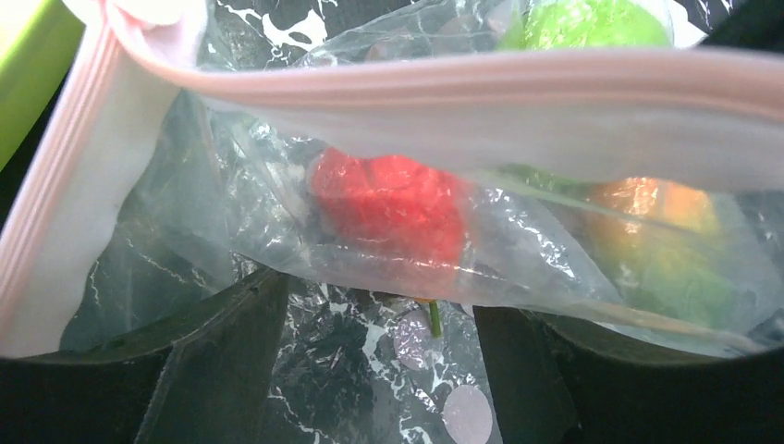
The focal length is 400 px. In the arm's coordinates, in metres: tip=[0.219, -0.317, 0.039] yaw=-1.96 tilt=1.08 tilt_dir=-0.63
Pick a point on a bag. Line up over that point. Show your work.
Bag: pixel (401, 175)
Going straight down, the gripper lands at: (354, 275)
Gap right in the image: about -0.002 m
Gap up in the image: about 0.031 m
Image right, in the arm's axes = (cos(yaw), sin(yaw)) = (cos(-1.96), sin(-1.96)) = (-0.379, -0.925)
Image up, in the arm's axes = (-sin(yaw), cos(yaw)) = (0.925, -0.379)
Move = gap right * image right + gap up * image up = -0.002 * (-0.379, -0.925) + 0.031 * (0.925, -0.379) = (0.029, -0.010) m
New position = tip + move = (0.219, -0.317) + (0.029, -0.010) = (0.248, -0.327) m
Length of the move = sqrt(0.029^2 + (-0.010)^2) = 0.031 m
Lined up already (within 0.02 m)? 0.031 >= 0.02, so no
